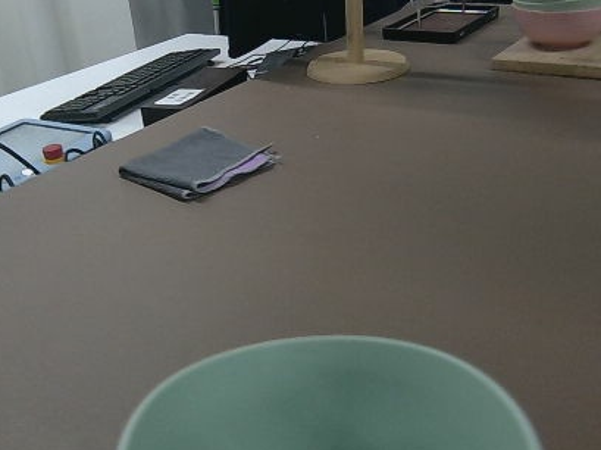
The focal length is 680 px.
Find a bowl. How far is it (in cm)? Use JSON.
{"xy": [328, 424], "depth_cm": 18.9}
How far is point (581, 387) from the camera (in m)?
0.377
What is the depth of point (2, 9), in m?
2.598
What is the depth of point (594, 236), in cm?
52.3
